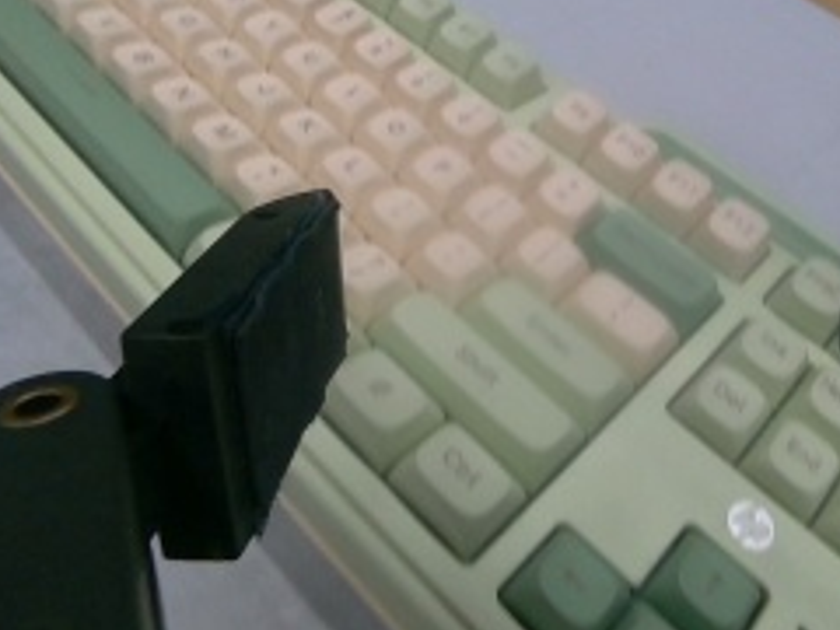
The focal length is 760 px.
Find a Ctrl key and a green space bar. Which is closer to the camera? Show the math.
Ctrl key: at (456, 488), depth ≈ 14.4 cm
Green space bar: at (173, 197), depth ≈ 17.8 cm
Comparison: 14.4 < 17.8
Closer: Ctrl key
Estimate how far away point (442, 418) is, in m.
0.158
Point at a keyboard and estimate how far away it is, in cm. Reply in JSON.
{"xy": [603, 460], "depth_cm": 16.2}
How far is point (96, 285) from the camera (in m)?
0.183
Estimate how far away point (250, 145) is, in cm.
19.5
